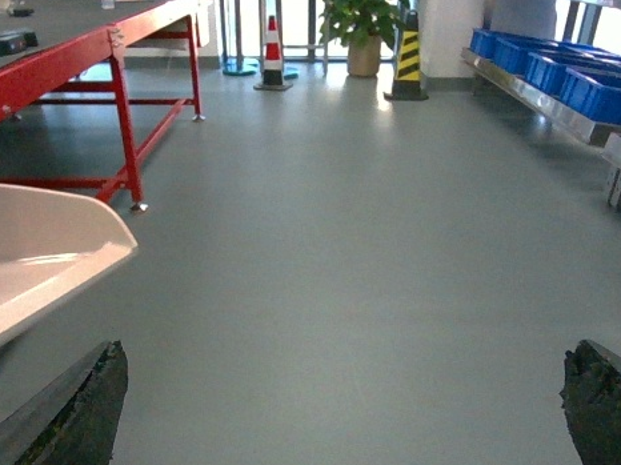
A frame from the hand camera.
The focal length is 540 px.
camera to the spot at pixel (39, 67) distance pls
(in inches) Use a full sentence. Relative to the camera, the spot at pixel (39, 67) sits at a depth of 56.4in.
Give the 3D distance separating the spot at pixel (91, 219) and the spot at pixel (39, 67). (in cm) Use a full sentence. The estimated distance from the spot at pixel (39, 67) to the spot at pixel (91, 219) is 137.3cm.
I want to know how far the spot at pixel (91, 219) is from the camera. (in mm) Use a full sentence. In camera coordinates, the spot at pixel (91, 219) has a depth of 296mm.
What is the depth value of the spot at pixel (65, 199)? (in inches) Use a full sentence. The spot at pixel (65, 199) appears at a camera distance of 11.8in.
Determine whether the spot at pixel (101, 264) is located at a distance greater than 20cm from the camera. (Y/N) Y
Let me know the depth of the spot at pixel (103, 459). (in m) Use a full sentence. The camera is separated from the spot at pixel (103, 459) by 0.088m.
